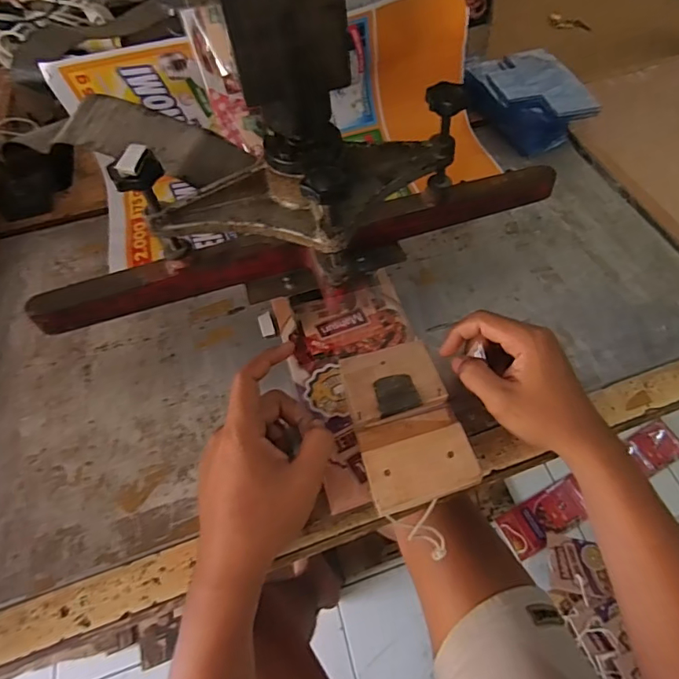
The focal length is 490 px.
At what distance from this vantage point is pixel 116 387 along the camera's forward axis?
0.47 metres

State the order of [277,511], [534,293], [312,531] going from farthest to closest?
[534,293] → [312,531] → [277,511]

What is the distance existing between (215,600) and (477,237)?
0.41m

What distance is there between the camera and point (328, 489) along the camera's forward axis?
1.299 feet

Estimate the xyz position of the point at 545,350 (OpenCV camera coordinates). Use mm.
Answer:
(156, 7, 358)

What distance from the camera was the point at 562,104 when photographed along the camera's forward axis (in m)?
0.59

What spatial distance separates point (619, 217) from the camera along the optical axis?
1.739 feet

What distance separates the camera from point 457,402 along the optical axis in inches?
16.95

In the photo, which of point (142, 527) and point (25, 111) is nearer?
point (142, 527)

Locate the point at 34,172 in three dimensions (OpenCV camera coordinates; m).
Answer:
(-0.373, -0.208, 0.624)

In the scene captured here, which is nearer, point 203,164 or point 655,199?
point 203,164

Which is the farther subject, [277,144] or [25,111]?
[25,111]

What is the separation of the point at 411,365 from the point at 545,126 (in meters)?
0.38

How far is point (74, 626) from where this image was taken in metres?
0.37

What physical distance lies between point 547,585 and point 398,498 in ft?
3.20

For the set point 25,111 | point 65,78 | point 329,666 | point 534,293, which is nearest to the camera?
point 534,293

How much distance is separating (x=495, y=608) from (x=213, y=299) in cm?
43.8

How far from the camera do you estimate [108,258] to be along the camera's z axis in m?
0.56

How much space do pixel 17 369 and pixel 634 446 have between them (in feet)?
4.46

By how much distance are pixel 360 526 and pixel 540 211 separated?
0.40 meters

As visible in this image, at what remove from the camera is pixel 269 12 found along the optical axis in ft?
0.86

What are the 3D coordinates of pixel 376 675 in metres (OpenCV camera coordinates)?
(0.085, 0.715, 1.101)

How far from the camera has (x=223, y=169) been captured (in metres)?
0.43
